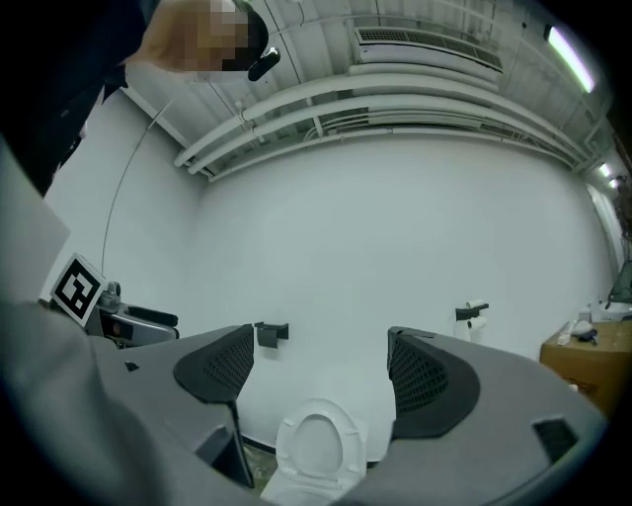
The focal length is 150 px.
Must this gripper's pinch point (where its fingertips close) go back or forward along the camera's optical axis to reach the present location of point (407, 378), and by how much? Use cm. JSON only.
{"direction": "back", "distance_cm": 5.3}

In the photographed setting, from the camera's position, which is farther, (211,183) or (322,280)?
(211,183)

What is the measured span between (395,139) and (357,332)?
151.5 centimetres

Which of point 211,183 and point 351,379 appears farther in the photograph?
point 211,183

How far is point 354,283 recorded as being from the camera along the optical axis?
0.799 meters

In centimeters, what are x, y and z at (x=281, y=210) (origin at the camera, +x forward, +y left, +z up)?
(106.4, 27.5, 34.0)

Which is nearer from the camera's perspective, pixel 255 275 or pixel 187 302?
pixel 255 275

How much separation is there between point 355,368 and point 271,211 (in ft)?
3.830

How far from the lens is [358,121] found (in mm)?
982

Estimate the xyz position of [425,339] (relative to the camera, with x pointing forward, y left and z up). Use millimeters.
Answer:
(56, -50, -40)

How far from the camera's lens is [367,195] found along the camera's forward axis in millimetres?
926

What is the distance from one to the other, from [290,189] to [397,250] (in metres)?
0.890

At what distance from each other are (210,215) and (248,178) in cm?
54.3

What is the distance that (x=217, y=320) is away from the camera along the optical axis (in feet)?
3.133

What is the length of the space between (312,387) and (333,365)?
19.7 cm

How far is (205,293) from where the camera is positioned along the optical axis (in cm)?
105.4

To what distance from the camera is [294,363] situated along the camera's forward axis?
748 mm

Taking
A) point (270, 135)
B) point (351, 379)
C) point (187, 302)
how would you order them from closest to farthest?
point (351, 379) < point (187, 302) < point (270, 135)

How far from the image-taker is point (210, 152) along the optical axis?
3.443ft

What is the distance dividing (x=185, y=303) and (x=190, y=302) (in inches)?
3.75

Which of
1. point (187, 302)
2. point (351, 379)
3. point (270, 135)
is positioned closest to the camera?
point (351, 379)

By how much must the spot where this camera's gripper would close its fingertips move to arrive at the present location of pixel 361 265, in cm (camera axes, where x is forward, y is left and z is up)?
(70.8, -25.0, -0.3)

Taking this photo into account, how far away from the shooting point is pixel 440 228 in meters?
0.748

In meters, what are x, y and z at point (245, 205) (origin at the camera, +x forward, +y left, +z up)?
(1.189, 0.644, 0.443)

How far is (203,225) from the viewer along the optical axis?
1.287m

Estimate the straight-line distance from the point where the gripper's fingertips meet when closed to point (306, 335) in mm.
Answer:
787

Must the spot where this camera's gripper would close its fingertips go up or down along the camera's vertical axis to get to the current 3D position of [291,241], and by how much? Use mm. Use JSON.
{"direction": "up", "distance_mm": 144}
